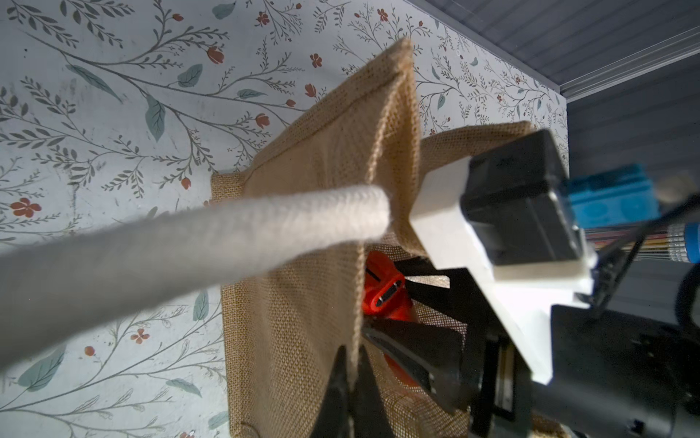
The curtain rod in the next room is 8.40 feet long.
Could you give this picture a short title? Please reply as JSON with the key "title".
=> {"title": "Robot Gripper Reaching Into a Burlap Bag on a Floral Surface"}
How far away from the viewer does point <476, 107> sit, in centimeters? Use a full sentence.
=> In this image, the depth of point <476, 107> is roughly 46.8 cm.
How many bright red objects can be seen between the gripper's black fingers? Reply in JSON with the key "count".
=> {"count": 1}
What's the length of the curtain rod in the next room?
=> 8.40 feet
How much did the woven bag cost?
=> Can't tell from the photo
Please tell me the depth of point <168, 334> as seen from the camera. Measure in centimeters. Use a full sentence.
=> Along the camera's viewing axis, point <168, 334> is 23.1 cm out.
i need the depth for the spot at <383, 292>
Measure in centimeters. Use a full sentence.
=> The spot at <383, 292> has a depth from the camera of 17.5 cm.
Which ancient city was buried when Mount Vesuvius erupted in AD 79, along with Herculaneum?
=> Pompeii was buried along with Herculaneum.
